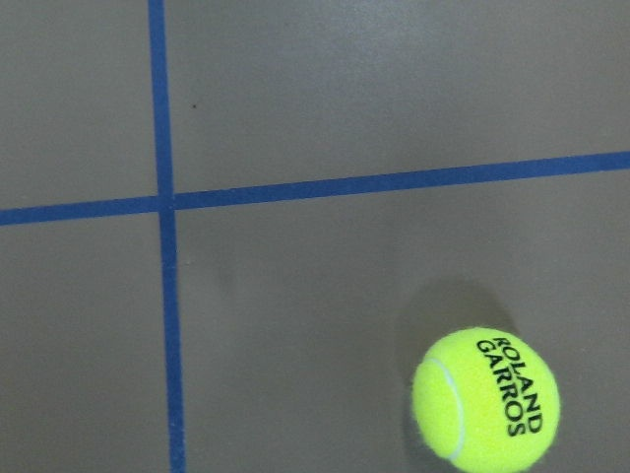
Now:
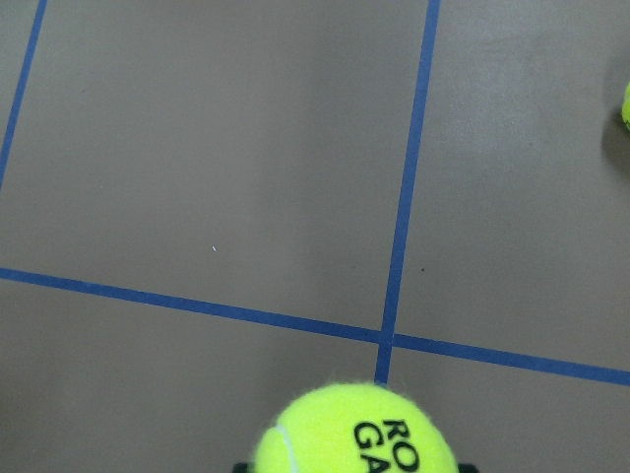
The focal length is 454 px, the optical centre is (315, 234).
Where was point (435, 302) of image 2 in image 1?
[217, 141]
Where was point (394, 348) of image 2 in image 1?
[177, 212]
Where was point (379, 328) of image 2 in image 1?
[155, 192]
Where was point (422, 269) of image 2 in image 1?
[194, 104]
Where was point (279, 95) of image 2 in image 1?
out of view
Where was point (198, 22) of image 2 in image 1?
out of view
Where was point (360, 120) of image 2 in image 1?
out of view
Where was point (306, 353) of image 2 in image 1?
[72, 246]
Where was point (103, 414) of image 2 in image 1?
out of view
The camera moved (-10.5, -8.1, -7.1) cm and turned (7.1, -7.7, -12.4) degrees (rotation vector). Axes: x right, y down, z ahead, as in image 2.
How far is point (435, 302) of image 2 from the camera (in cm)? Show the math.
In image 1: (217, 141)
Lens distortion: small
Corrected for the turn = (217, 141) rotated by (-7.1, 7.7, 12.4) degrees = (296, 188)
Disparity in x = 296 − 435 = -139 px
Pixels from centre = 296 − 315 = -19 px
Depth = (focal length × move right − pixels from centre × move ahead) ÷ disparity = (454 × (-10.5) − (-19) × (-7.1)) ÷ (-139) = (-4767 − 134.9) ÷ (-139) = -4901.9 ÷ (-139) = 35.3 cm
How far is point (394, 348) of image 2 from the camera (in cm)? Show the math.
In image 1: (177, 212)
Lens distortion: small
Corrected for the turn = (177, 212) rotated by (-7.1, 7.7, 12.4) degrees = (243, 246)
Disparity in x = 243 − 394 = -151 px
Pixels from centre = 243 − 315 = -72 px
Depth = (focal length × move right − pixels from centre × move ahead) ÷ disparity = (454 × (-10.5) − (-72) × (-7.1)) ÷ (-151) = (-4767 − 511.2) ÷ (-151) = -5278.2 ÷ (-151) = 35.0 cm
